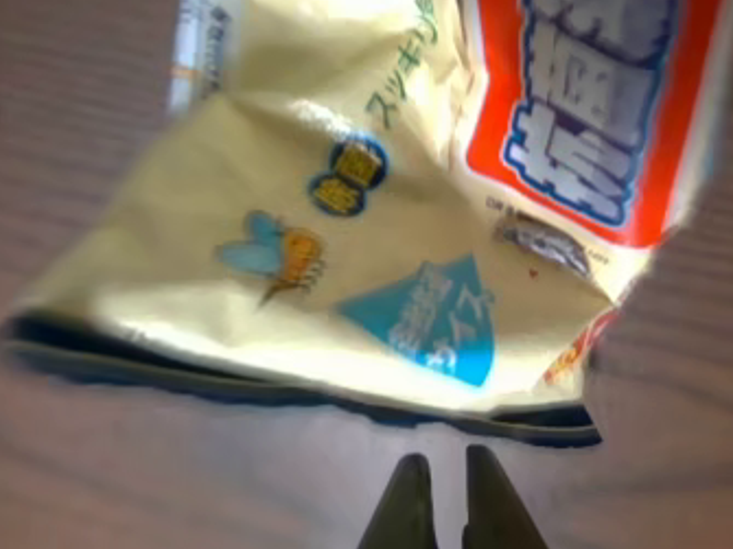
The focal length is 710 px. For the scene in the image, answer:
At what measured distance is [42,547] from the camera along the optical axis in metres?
0.253

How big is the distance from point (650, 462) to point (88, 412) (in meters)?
0.166

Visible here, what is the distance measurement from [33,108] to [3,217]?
33mm

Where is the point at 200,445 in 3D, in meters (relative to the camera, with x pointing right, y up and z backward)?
(-0.049, -0.051, -0.220)

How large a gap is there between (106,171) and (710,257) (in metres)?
0.152

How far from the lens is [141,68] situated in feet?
0.557

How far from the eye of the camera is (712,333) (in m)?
0.176

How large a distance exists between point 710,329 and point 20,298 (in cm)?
18.6

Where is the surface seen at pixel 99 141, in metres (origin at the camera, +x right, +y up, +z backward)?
(-0.065, 0.033, -0.180)

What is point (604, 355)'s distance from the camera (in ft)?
0.604

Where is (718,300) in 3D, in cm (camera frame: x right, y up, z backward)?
(8.9, -0.7, -17.2)

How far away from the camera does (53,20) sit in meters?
0.168

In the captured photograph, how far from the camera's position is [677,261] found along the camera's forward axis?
169 millimetres

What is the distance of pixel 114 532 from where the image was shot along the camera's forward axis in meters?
0.244

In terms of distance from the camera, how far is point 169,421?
0.218 metres

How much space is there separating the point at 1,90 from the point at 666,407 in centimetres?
18.9

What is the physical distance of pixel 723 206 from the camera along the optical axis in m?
0.161

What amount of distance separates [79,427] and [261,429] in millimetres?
57
